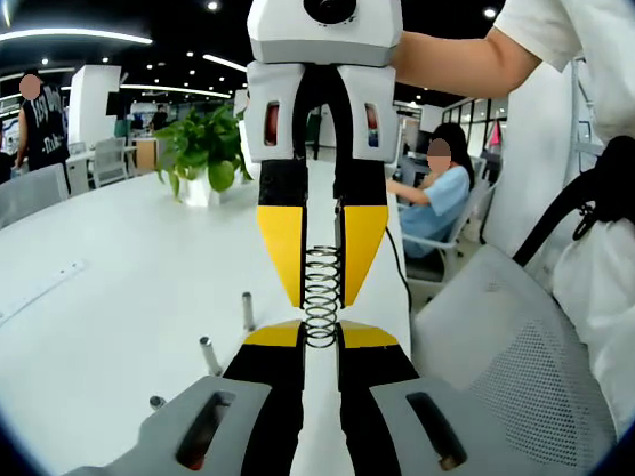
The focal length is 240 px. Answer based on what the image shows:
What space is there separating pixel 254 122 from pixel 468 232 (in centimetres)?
369.7

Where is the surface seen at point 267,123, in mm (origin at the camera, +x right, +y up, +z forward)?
(-25, 57, 109)

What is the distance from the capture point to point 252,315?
0.955ft

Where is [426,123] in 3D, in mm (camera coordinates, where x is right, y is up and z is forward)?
(2754, 2808, 5136)

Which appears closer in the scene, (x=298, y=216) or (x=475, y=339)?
(x=298, y=216)

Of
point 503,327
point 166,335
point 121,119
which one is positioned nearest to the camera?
point 503,327

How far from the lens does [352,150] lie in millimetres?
108

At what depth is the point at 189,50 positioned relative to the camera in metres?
3.421

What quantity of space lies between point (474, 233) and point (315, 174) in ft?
9.508

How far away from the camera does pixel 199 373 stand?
21.6 centimetres

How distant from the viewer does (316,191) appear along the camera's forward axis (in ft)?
3.099

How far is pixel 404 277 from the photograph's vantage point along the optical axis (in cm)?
45.1

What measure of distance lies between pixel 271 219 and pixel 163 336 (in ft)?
0.869

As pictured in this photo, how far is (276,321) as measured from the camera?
1.041 feet

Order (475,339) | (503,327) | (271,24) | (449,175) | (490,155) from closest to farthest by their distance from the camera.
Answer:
(271,24) → (503,327) → (475,339) → (449,175) → (490,155)

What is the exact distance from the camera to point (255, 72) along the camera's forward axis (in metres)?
0.104

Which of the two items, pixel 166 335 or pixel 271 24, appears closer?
pixel 271 24

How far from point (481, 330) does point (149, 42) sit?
227.86 inches

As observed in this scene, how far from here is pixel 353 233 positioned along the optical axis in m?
0.107

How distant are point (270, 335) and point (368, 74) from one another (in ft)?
0.448

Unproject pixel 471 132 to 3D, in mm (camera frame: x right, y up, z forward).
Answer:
(3069, 2016, 3765)

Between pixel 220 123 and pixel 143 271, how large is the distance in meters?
0.419

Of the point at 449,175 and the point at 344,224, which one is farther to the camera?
the point at 449,175
